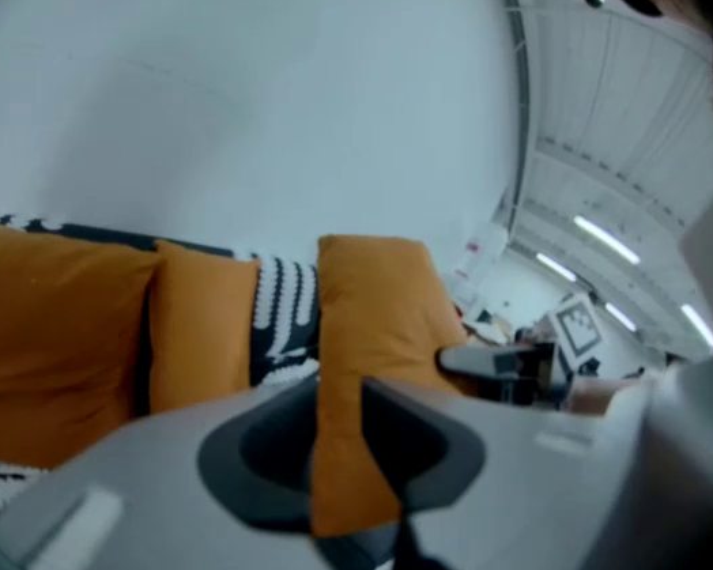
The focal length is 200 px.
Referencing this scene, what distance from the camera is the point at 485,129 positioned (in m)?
1.027

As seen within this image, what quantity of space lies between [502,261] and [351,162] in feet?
20.161

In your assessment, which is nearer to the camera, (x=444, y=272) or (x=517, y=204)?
(x=444, y=272)

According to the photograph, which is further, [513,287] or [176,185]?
[513,287]

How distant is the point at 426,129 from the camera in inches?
26.08

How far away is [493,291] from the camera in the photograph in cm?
497.1

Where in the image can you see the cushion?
[370,312]

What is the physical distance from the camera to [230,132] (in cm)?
28.4

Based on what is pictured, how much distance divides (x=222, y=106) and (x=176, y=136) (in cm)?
9.8

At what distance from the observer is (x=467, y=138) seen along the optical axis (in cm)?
91.1

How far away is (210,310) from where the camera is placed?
27.1 cm

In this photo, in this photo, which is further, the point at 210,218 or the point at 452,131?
the point at 452,131

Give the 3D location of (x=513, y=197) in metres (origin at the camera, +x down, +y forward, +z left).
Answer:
(-1.466, 2.939, -2.734)

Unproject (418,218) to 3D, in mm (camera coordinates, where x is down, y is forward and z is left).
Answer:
(-312, 924, -295)

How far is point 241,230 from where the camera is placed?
1.364 ft

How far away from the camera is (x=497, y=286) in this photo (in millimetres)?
4983

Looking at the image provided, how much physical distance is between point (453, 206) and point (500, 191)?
4.878 ft

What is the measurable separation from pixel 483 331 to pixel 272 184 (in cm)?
113.9
